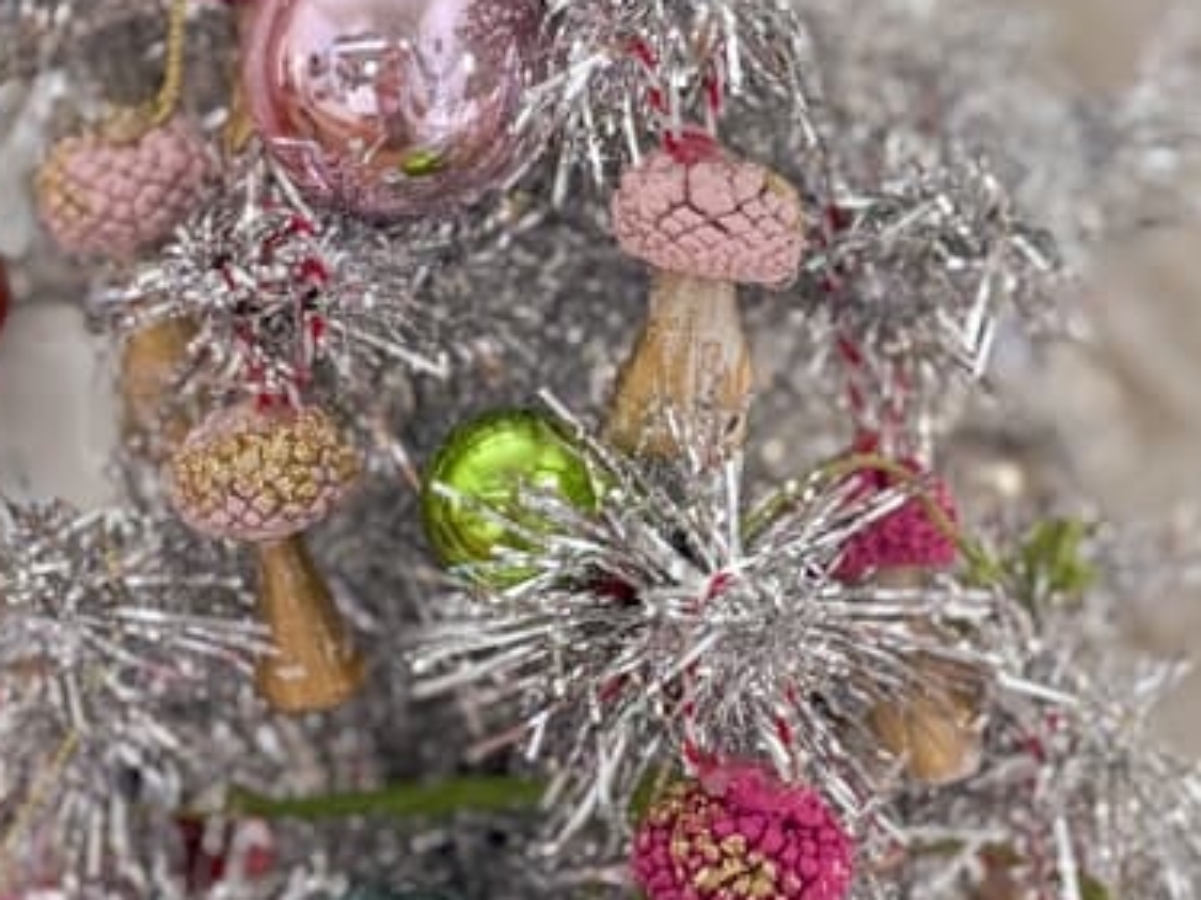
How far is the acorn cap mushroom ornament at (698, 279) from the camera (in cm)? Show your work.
Edge pixels: (706, 140), (698, 459)
Actual size ≈ 7.0 cm
Size in the image = √((706 − 698)² + (459 − 140)²) = 319 px
Focal length ≈ 2150 px
Depth = focal length × actual size / size in the image = 2150 × 7.0 / 319 = 47.2 cm
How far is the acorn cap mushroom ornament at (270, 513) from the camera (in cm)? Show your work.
Edge pixels: (281, 403), (281, 712)
Actual size ≈ 7.0 cm
Size in the image = 712 − 403 = 309 px
Depth = focal length × actual size / size in the image = 2150 × 7.0 / 309 = 48.7 cm
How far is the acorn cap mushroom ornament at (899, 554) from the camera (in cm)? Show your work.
Edge pixels: (895, 466), (924, 786)
Actual size ≈ 7.6 cm
Size in the image = √((924 − 895)² + (786 − 466)²) = 321 px
Depth = focal length × actual size / size in the image = 2150 × 7.6 / 321 = 50.9 cm
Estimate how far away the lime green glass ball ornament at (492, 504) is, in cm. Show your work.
Edge pixels: (436, 553), (565, 429)
Actual size ≈ 4.0 cm
Size in the image = √((565 − 436)² + (553 − 429)²) = 179 px
Depth = focal length × actual size / size in the image = 2150 × 4.0 / 179 = 48.0 cm
